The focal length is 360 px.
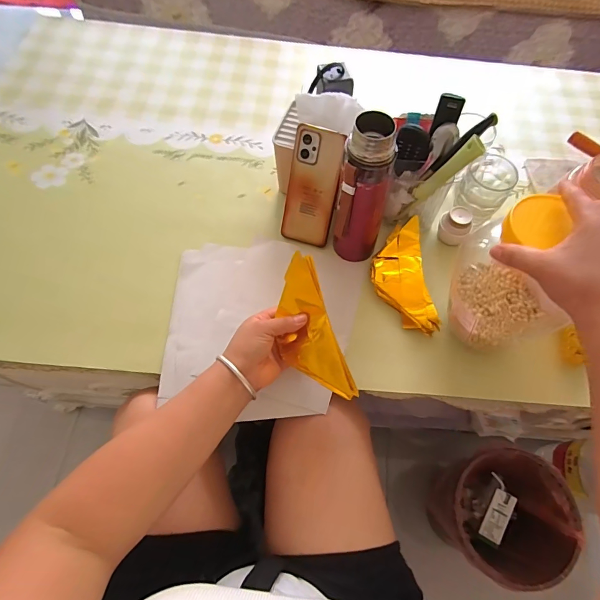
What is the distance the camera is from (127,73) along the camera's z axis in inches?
32.03

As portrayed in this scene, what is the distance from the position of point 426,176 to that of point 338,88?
7.99 inches

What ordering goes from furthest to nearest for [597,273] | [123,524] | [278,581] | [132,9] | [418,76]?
[132,9] → [418,76] → [278,581] → [123,524] → [597,273]

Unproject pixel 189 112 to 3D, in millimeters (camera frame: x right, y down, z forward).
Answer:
(-206, -354, 754)

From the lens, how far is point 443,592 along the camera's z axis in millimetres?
717

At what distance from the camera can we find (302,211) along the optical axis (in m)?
0.579

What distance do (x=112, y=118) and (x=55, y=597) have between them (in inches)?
29.70

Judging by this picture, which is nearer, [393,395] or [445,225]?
[393,395]

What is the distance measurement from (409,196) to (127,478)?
512mm

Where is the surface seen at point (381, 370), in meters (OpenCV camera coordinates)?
(0.121, 0.105, 0.513)

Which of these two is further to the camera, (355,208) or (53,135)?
(53,135)

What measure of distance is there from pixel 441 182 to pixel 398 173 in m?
0.070

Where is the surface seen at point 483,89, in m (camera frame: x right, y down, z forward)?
(0.417, -0.467, 0.822)

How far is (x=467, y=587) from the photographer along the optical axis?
2.261 ft

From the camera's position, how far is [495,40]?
3.773 ft

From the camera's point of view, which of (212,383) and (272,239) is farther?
(272,239)

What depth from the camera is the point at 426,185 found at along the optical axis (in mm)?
547

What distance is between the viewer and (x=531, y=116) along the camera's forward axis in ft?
2.479

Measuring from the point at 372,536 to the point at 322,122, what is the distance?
591 millimetres

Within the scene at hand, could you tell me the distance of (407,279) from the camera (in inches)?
21.18

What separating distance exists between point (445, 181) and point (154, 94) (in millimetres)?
593

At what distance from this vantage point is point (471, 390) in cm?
48.0

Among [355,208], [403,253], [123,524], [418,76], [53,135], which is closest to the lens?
[123,524]
